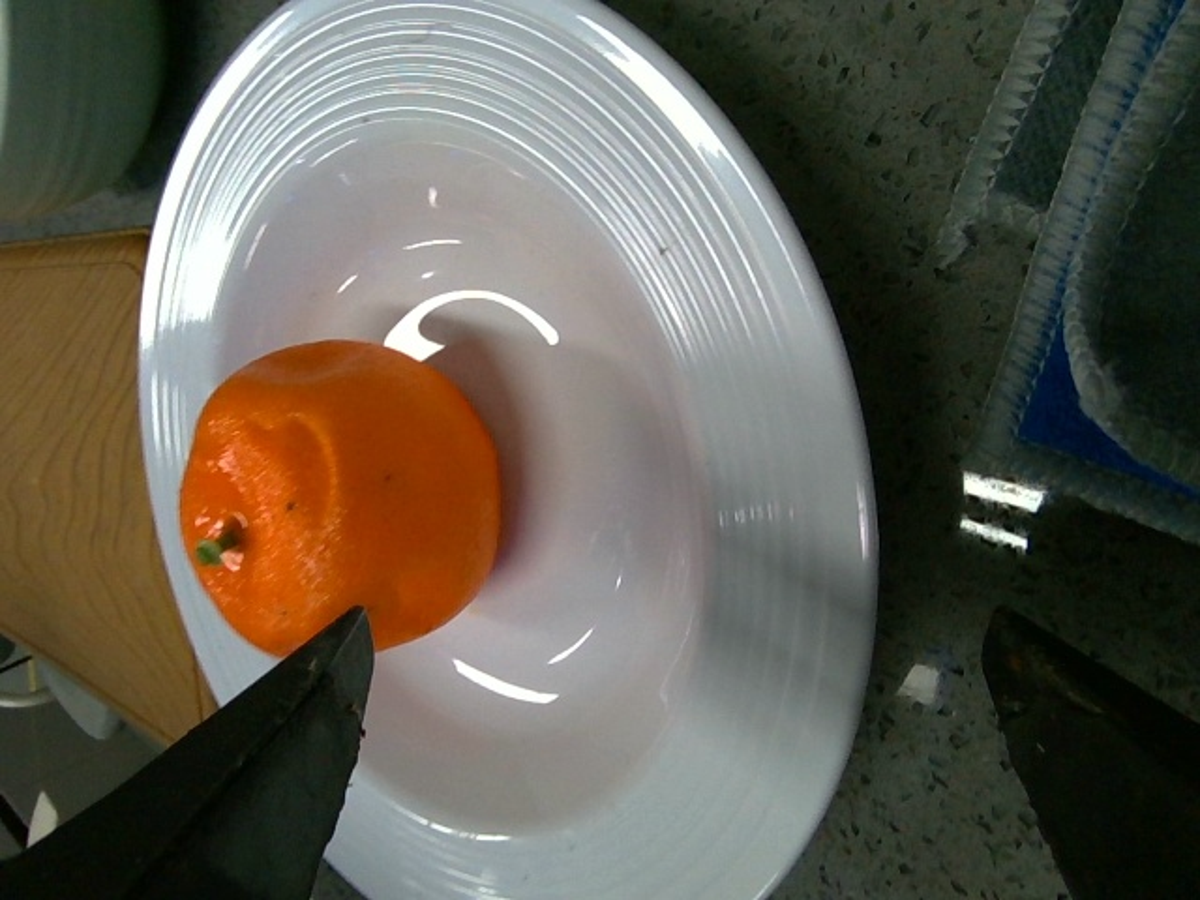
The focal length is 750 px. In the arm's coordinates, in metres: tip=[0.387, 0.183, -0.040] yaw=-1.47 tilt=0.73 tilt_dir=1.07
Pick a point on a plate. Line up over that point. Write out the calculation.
Plate: pixel (494, 177)
Going straight down, the gripper lands at: (753, 576)
Gap right in the picture ~ -0.063 m
Gap up in the picture ~ 0.072 m
Picture right, in the arm's axes = (cos(yaw), sin(yaw)) = (cos(-1.47), sin(-1.47)) = (0.101, -0.995)
Picture up, in the arm's axes = (-sin(yaw), cos(yaw)) = (0.995, 0.101)
Move = gap right * picture right + gap up * picture up = -0.063 * (0.101, -0.995) + 0.072 * (0.995, 0.101) = (0.065, 0.070) m
New position = tip + move = (0.387, 0.183) + (0.065, 0.070) = (0.452, 0.253) m
Length of the move = sqrt(0.065**2 + 0.070**2) = 0.096 m
Lined up before moving (within 0.02 m)? 0.096 >= 0.02, so no
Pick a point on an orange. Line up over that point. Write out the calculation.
Orange: pixel (340, 488)
Going straight down, the gripper lands at: (753, 576)
Gap right in the picture ~ -0.074 m
Gap up in the picture ~ 0.010 m
Picture right, in the arm's axes = (cos(yaw), sin(yaw)) = (cos(-1.47), sin(-1.47)) = (0.101, -0.995)
Picture up, in the arm's axes = (-sin(yaw), cos(yaw)) = (0.995, 0.101)
Move = gap right * picture right + gap up * picture up = -0.074 * (0.101, -0.995) + 0.010 * (0.995, 0.101) = (0.002, 0.075) m
New position = tip + move = (0.387, 0.183) + (0.002, 0.075) = (0.389, 0.258) m
Length of the move = sqrt(0.002**2 + 0.075**2) = 0.075 m
Lined up before moving (within 0.02 m)? 0.075 >= 0.02, so no
